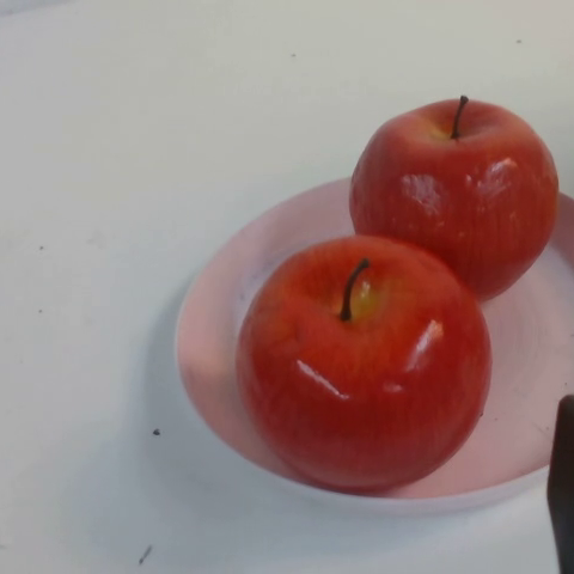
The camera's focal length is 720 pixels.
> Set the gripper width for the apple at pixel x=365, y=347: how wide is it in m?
Roughly 0.08 meters
